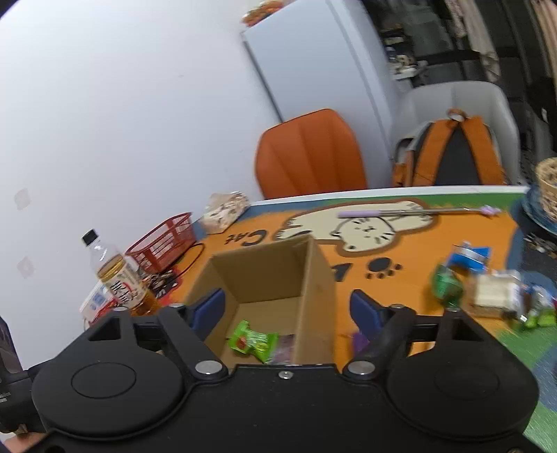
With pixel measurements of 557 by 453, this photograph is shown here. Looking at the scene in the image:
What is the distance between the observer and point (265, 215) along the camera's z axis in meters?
0.69

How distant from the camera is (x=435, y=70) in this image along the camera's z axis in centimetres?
220.6

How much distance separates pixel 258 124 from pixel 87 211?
84.8 cm

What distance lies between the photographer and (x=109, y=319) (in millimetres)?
75

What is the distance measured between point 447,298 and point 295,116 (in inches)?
45.14

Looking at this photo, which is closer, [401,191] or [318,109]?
[401,191]

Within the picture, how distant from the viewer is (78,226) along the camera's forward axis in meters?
0.62

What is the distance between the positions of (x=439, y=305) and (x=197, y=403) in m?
0.30

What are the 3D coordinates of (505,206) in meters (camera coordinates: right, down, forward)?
(0.373, -0.039, 0.324)

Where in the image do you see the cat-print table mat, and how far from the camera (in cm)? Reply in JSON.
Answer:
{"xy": [418, 258], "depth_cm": 33.7}

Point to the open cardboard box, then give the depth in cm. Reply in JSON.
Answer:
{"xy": [317, 275], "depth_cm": 27.3}

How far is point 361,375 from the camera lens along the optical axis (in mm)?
53

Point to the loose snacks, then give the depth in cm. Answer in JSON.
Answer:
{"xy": [487, 293], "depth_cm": 21.3}

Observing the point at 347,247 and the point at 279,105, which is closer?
the point at 347,247

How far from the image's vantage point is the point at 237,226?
70.7 cm

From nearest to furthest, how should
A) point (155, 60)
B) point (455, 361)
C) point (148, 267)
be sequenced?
point (455, 361) < point (148, 267) < point (155, 60)

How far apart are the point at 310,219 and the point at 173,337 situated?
1.696 feet

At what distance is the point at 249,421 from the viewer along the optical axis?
0.132 feet

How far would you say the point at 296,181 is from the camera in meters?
1.18

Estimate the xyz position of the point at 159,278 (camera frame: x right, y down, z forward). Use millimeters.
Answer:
(-325, 125, 607)
